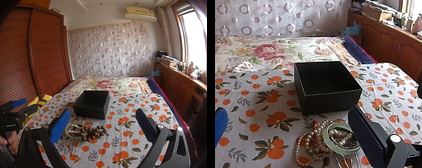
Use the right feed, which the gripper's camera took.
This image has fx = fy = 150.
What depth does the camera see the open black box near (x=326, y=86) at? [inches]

It's 15.2 in away.

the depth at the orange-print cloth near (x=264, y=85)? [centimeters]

Around 37.3 cm.

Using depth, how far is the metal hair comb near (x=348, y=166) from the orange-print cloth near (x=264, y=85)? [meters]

0.281 m

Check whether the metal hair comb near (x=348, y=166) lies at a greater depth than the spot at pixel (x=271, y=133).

No

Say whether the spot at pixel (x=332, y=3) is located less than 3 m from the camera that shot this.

Yes

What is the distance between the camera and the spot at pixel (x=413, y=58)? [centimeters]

It's roughly 128.1 cm from the lens.

